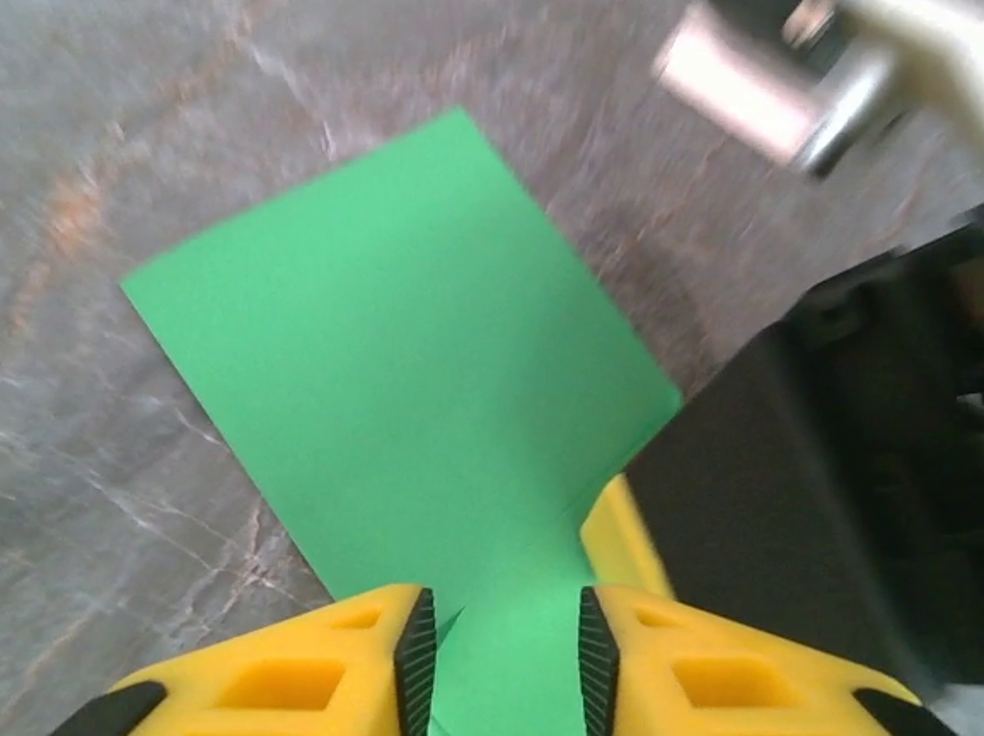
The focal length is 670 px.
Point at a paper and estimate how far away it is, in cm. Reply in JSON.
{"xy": [416, 372], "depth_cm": 15.9}
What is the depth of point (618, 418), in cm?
16.6
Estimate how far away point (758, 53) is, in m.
0.11
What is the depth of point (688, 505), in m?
0.11
